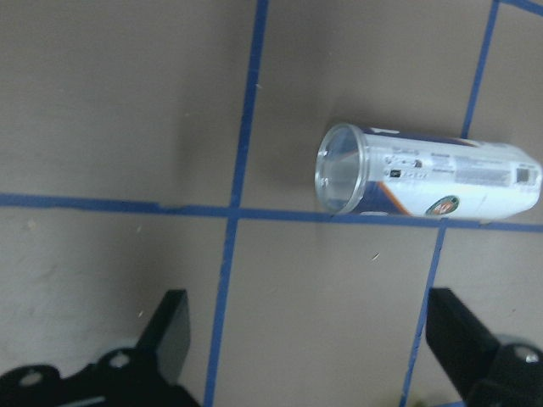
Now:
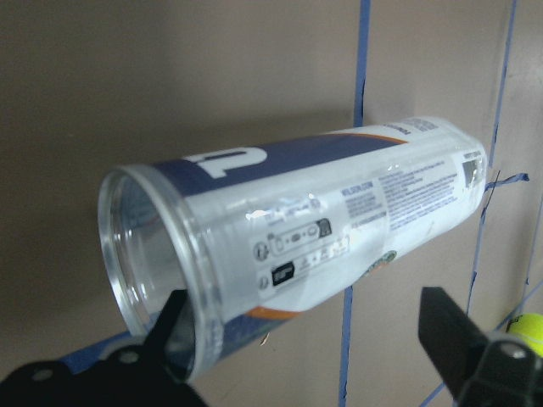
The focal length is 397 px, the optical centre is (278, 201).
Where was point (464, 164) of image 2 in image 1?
[517, 169]
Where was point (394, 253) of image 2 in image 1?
[456, 199]
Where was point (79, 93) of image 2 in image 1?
[327, 97]
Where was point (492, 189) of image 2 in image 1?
out of view
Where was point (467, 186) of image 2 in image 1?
[518, 182]
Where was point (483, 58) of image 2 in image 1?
out of view
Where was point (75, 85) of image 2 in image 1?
[327, 93]
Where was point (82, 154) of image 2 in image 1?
[321, 122]
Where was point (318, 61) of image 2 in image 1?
[441, 102]
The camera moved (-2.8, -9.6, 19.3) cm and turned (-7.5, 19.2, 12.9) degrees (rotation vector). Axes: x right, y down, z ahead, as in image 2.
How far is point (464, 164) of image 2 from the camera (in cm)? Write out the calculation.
Match in image 1: (517, 169)
Lens distortion: small
With the camera's turn undone = (517, 169) rotated by (7.5, -19.2, -12.9) degrees = (349, 89)
Disparity in x = 349 - 464 = -115 px
Pixels from centre = 349 - 278 = 71 px
Depth = (focal length · move right - pixels from centre · move ahead) / disparity = (397 · (-2.8) - 71 · 19.3) / (-115) = (-1111.6 - 1370.3) / (-115) = -2481.9 / (-115) = 21.6 cm
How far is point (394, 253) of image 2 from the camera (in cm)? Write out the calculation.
Match in image 1: (456, 199)
Lens distortion: small
With the camera's turn undone = (456, 199) rotated by (7.5, -19.2, -12.9) degrees = (304, 126)
Disparity in y = 126 - 253 = -127 px
Pixels from centre = 126 - 201 = -75 px
Depth = (focal length · move down - pixels from centre · move ahead) / disparity = (397 · (-9.6) - (-75) · 19.3) / (-127) = (-3811.2 - (-1447.5)) / (-127) = -2363.7 / (-127) = 18.6 cm
